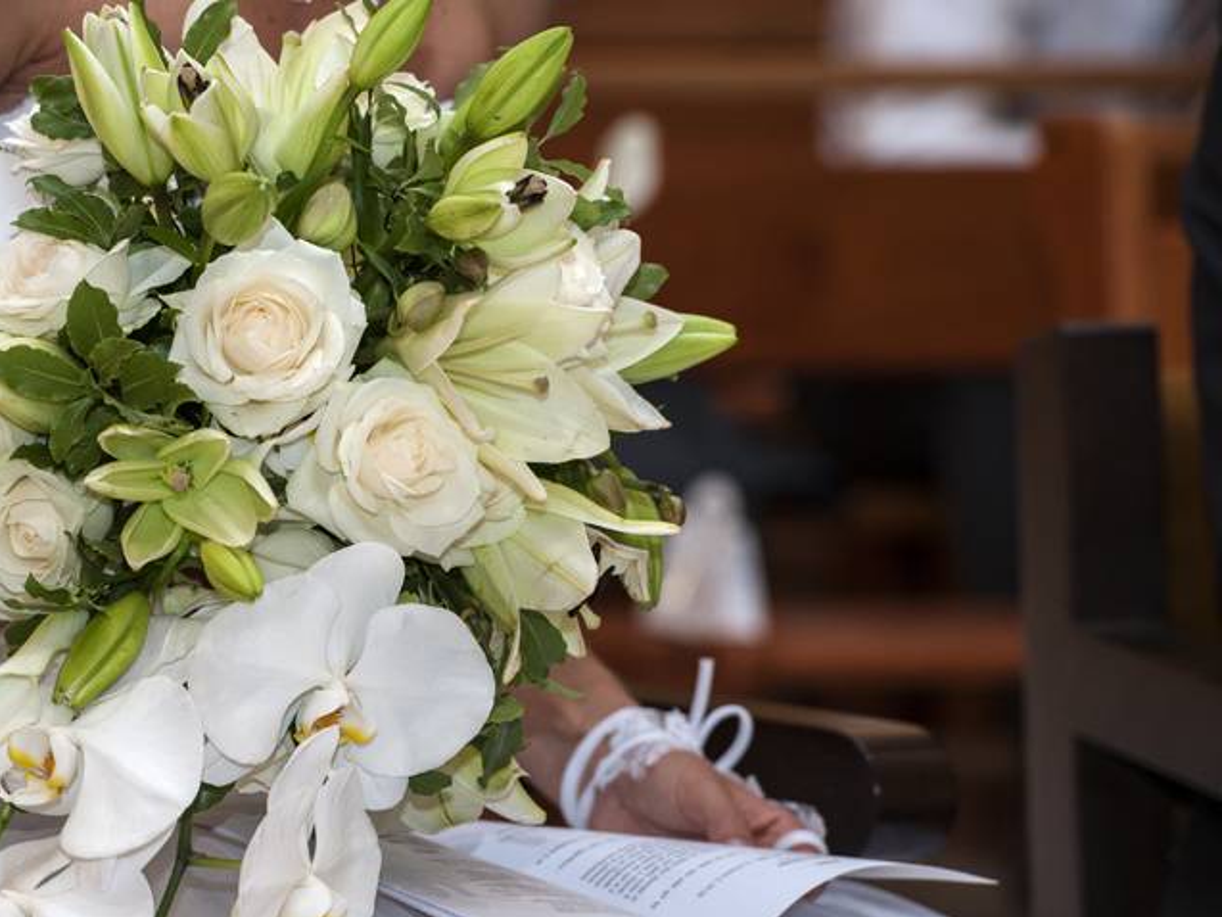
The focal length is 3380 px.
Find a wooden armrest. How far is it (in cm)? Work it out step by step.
Pixel: (856, 777)
Opposite edges: (754, 729), (950, 822)
Span in pixels = √((950 − 754)² + (822 − 729)²) = 217 px
Physical span ≈ 9.2 cm
Depth = focal length × physical span / span in pixels = 3380 × 9.2 / 217 = 143.3 cm
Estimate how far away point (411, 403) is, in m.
1.120
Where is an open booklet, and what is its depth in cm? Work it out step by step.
Pixel: (616, 887)
Opposite edges: (380, 875), (990, 881)
Span in pixels = √((990 − 380)² + (881 − 875)²) = 610 px
Physical span ≈ 22.8 cm
Depth = focal length × physical span / span in pixels = 3380 × 22.8 / 610 = 126.3 cm
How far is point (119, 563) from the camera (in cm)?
114.5
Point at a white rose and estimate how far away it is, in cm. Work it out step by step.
Pixel: (399, 474)
Opposite edges: (317, 432), (511, 530)
Span in pixels = √((511 − 317)² + (530 − 432)²) = 217 px
Physical span ≈ 7.2 cm
Depth = focal length × physical span / span in pixels = 3380 × 7.2 / 217 = 112.1 cm
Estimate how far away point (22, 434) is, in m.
1.136
